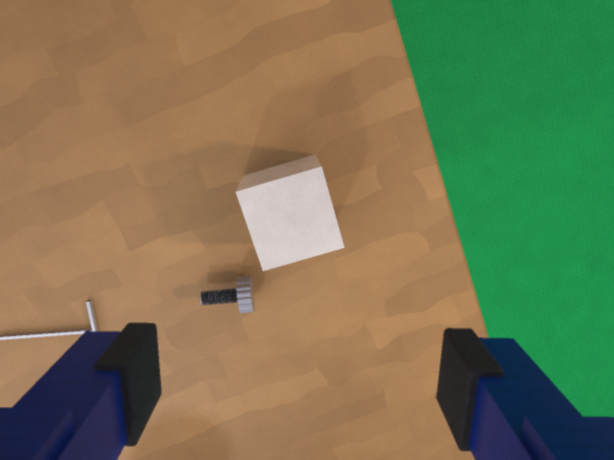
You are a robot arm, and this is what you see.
Query: Is the gripper currently to the right of the hex key, so that it must move left?
a: Yes
b: No
Result: a
Query: Which way is the bolt, left or right of the gripper jaws?
a: right
b: left
Result: b
Query: what's the forward distance to the block from the fingertips along the gripper's axis
a: 15 cm
b: 10 cm
Result: a
